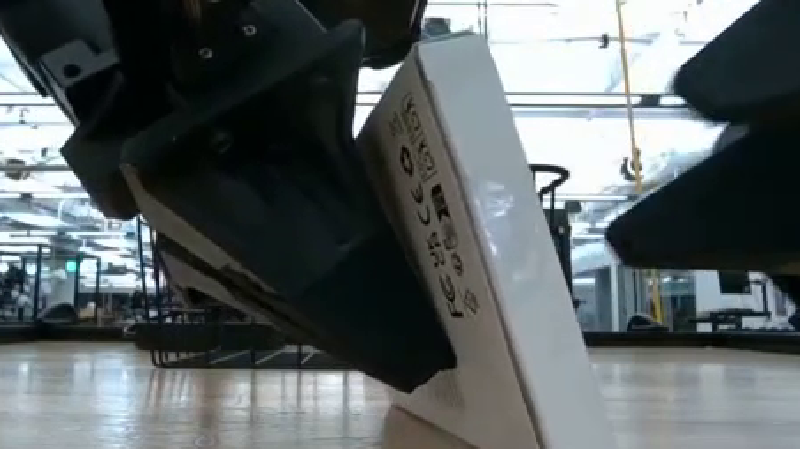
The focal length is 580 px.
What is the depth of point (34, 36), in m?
0.134
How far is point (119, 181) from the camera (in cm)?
15.8
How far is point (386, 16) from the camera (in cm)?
17.6
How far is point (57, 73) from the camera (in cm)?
12.0
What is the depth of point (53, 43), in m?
0.123
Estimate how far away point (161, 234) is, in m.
0.193
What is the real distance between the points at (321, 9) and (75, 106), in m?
0.073
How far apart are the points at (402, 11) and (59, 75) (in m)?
0.100
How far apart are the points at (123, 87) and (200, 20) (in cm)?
3.4
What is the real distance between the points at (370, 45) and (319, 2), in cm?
2.8
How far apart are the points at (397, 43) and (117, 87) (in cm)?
9.3
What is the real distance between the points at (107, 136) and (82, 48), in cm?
2.4
